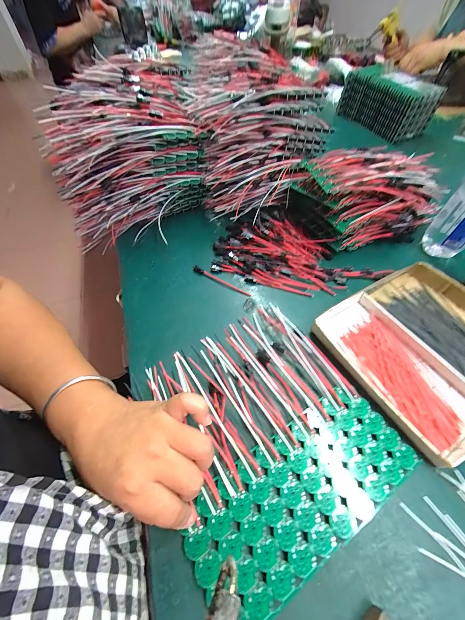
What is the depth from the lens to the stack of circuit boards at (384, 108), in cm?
66.7
